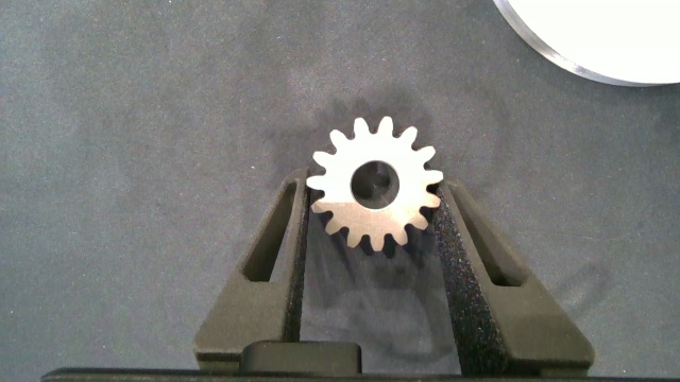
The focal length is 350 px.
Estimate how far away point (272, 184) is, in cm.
13.1
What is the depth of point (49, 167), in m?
0.13
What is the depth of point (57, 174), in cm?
12.9
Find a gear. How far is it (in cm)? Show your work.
Pixel: (378, 148)
Opposite edges: (368, 235), (382, 119)
Size in pixels = √((382 - 368)² + (235 - 119)²) = 117 px
Physical size ≈ 3.8 cm
Depth = focal length · physical size / size in pixels = 350 · 3.8 / 117 = 11.4 cm
